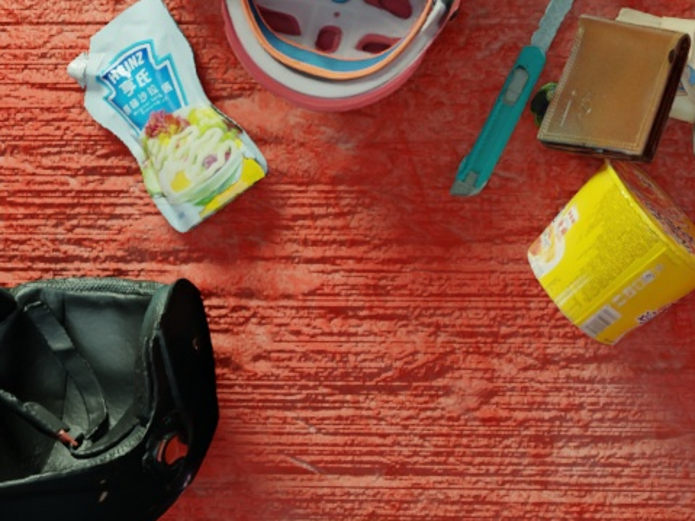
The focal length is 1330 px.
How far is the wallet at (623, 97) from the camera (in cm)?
108.9
